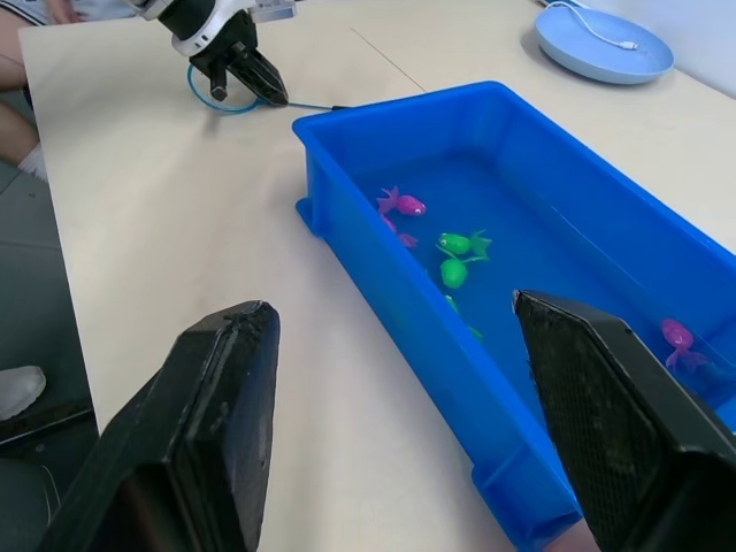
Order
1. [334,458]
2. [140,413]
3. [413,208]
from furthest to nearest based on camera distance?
[413,208] → [334,458] → [140,413]

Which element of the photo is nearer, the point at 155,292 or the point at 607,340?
the point at 607,340

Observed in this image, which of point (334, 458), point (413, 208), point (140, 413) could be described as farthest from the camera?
point (413, 208)

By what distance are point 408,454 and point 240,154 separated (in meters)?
0.311

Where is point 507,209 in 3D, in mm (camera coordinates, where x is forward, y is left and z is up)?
(388, -122, 56)

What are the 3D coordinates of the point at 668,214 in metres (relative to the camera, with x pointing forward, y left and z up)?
(0.299, -0.204, 0.040)

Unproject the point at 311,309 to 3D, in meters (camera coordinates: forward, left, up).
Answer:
(0.324, 0.040, -0.026)

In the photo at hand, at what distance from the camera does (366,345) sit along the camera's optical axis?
309 millimetres

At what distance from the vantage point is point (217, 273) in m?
0.338

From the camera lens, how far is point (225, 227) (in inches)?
14.50

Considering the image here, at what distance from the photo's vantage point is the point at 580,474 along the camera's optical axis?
7.1 cm

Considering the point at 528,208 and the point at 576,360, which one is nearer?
the point at 576,360

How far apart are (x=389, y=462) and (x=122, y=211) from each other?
0.290 metres

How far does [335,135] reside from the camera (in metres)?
0.325

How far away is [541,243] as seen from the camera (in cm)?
36.7

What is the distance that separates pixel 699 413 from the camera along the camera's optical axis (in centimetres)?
5.7

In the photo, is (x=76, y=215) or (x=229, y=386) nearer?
(x=229, y=386)

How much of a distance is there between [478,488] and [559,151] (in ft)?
0.841

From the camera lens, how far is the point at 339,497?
249 millimetres

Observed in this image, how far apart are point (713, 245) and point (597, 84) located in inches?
15.55

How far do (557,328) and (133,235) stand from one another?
0.353m

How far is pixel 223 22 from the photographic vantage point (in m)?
0.388

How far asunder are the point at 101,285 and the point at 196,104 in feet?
0.788
